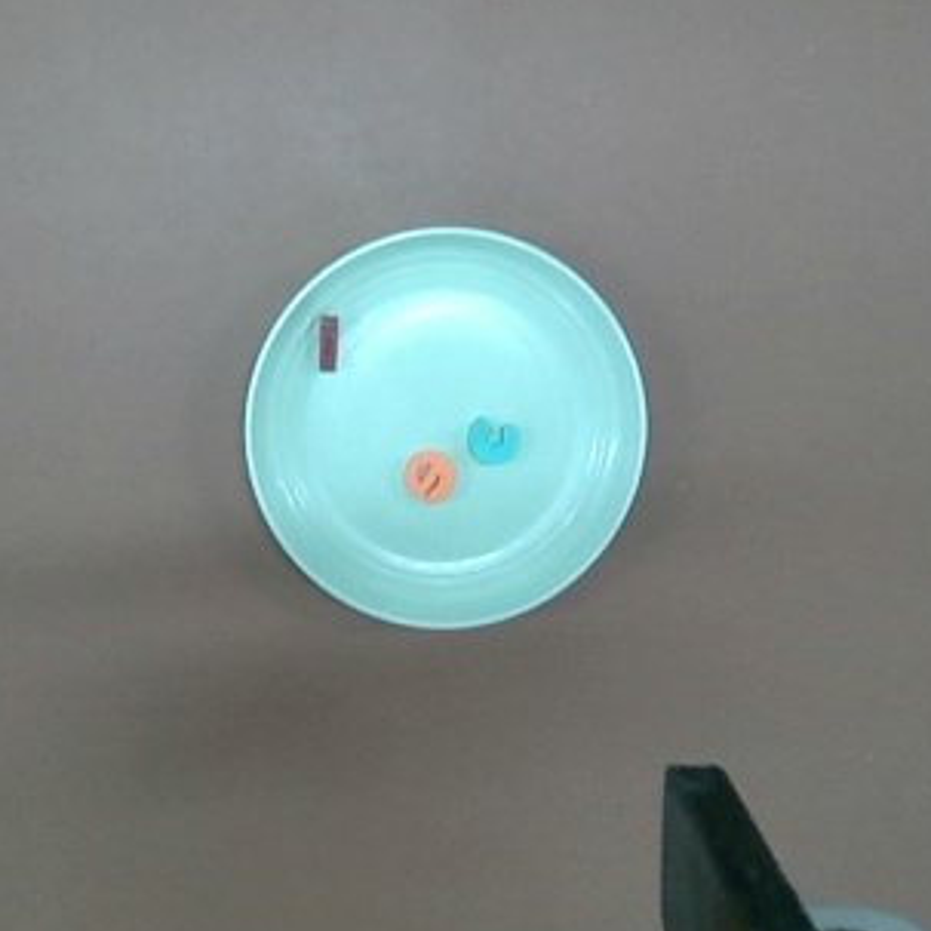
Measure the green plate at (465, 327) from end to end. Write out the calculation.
Actual size ≈ 19.8 cm
Edges: (447, 228), (447, 628)
Size in pixels = 628 - 228 = 400 px
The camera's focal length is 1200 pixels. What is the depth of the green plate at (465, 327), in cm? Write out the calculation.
Distance from the camera = focal length × actual size / size in pixels = 1200 × 19.8 / 400 = 59.4 cm
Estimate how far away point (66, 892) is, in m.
0.605
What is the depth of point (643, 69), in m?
0.608
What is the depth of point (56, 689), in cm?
60.2
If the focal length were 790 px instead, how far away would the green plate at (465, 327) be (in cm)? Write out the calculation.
Distance from the camera = focal length × actual size / size in pixels = 790 × 19.8 / 400 = 39.1 cm
